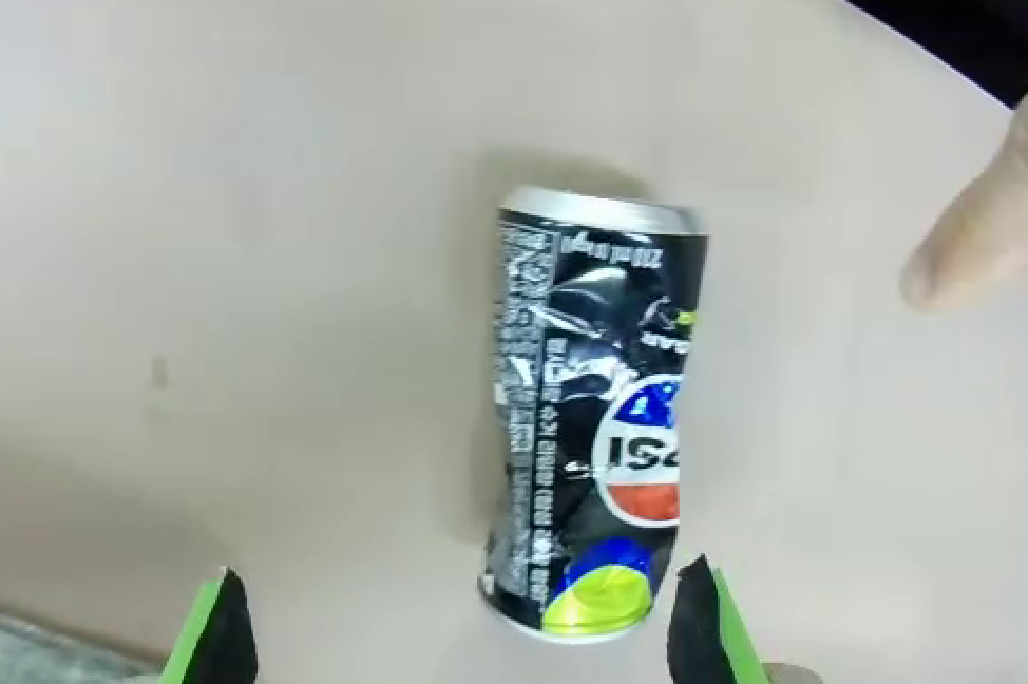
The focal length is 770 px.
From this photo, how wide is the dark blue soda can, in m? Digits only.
0.044
